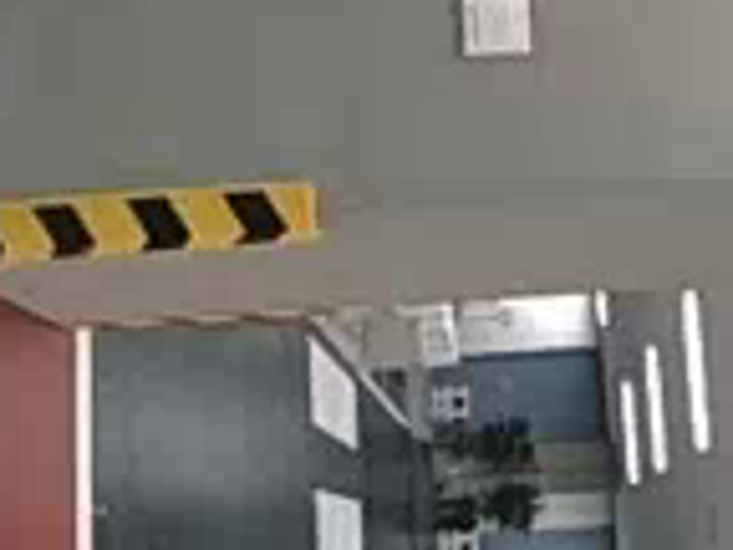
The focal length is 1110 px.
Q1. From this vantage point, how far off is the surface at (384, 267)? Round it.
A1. 247cm

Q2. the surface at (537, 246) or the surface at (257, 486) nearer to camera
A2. the surface at (537, 246)

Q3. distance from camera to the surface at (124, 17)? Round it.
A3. 225cm

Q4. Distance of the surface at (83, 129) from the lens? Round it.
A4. 220cm

